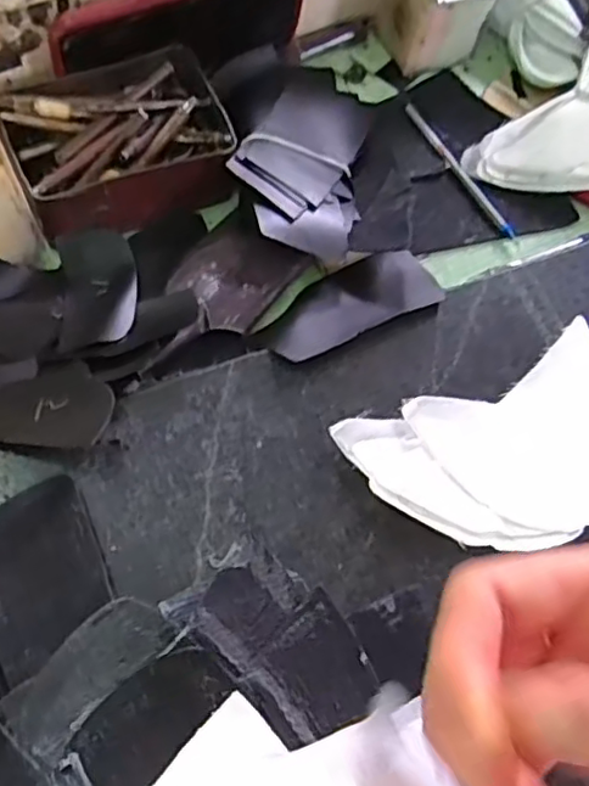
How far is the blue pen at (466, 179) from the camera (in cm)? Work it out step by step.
Opposite edges: (405, 105), (512, 239)
Real size across the line of sight ≈ 11.4 cm
Apparent size = √((512 - 405)² + (239 - 105)²) = 171 px
Focal length ≈ 720 px
Depth = focal length × real size / apparent size = 720 × 11.4 / 171 = 48.0 cm
